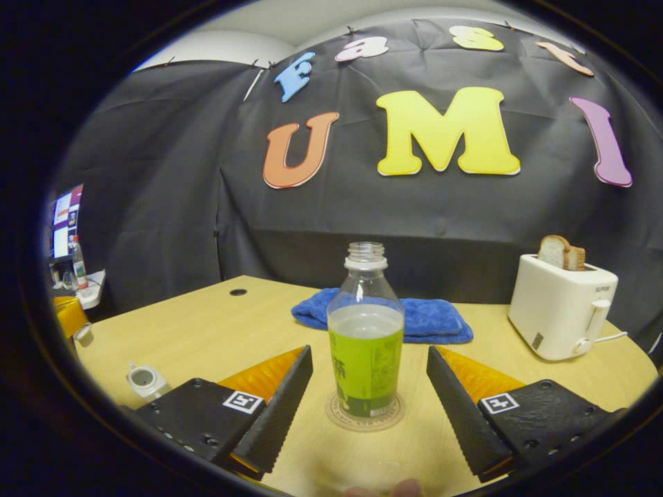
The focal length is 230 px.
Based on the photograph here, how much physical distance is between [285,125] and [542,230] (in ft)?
3.088

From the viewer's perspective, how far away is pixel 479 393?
6.2 cm

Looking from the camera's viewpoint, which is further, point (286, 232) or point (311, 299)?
point (286, 232)

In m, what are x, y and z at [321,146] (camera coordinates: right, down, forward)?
(-0.046, -0.369, 0.642)

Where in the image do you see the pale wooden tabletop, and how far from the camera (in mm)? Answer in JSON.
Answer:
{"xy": [206, 338], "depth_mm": 352}

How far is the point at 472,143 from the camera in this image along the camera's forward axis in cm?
38.0

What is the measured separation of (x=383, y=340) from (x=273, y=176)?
779mm

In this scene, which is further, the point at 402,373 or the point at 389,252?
the point at 389,252

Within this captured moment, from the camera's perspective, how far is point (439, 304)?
0.426 m

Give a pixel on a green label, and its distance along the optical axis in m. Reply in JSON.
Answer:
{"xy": [367, 370], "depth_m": 0.141}

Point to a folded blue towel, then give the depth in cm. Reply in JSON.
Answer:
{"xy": [411, 319], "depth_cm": 37.1}

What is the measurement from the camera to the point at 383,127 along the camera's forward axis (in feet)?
1.691

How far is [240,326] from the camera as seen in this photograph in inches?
16.35

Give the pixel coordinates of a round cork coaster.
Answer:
(365, 424)

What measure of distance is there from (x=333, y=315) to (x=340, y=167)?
0.546 meters

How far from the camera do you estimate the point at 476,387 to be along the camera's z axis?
68 millimetres

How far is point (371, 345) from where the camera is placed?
137 mm

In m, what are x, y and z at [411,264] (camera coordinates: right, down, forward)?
(0.192, 0.044, 0.502)

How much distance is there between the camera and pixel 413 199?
48.0 cm

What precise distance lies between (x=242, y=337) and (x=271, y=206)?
0.533 m
